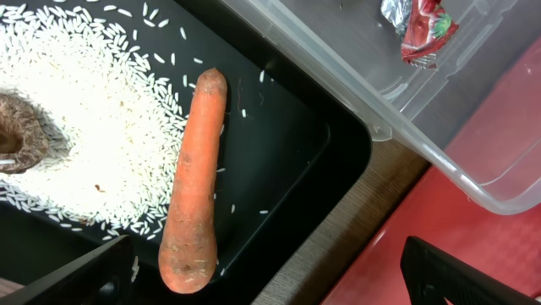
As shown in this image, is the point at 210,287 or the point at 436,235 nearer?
the point at 210,287

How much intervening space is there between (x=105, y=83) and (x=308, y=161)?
0.459ft

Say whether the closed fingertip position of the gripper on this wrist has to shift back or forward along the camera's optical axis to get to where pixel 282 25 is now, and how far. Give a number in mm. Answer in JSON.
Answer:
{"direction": "back", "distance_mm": 22}

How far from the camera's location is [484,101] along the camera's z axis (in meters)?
0.206

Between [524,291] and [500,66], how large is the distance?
0.269m

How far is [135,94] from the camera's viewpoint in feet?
0.540

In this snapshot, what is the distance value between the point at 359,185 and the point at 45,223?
8.95 inches

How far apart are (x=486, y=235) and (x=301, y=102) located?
23.5 centimetres

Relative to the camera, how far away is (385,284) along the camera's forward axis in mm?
263

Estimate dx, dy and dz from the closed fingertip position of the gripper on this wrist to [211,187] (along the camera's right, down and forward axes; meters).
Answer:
(-0.037, -0.012, 0.080)

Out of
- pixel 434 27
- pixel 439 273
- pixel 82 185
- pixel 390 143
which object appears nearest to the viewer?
pixel 439 273

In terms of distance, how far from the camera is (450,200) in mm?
240

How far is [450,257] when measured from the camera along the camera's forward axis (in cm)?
7.6

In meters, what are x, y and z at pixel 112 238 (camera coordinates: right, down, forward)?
(-0.114, 0.061, 0.195)

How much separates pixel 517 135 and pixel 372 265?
16.6 centimetres

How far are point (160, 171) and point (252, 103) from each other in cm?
7.6

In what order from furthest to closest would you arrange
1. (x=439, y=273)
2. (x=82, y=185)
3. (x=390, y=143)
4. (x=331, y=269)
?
(x=331, y=269) > (x=390, y=143) > (x=82, y=185) > (x=439, y=273)

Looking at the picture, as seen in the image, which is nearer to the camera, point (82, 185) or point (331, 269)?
point (82, 185)

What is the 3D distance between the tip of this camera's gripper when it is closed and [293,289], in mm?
179

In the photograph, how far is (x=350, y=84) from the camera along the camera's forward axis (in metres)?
0.082

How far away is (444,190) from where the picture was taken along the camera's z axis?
235 millimetres

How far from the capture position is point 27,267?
6.34 inches

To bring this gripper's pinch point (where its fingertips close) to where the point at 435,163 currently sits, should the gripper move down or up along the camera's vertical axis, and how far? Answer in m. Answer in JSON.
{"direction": "up", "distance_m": 0.030}

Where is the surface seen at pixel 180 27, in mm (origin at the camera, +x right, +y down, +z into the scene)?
(-53, -73, 158)

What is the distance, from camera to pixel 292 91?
0.591 ft

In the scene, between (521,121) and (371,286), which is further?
(371,286)

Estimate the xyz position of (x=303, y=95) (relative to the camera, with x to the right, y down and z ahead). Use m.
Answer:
(0.021, -0.037, 0.179)
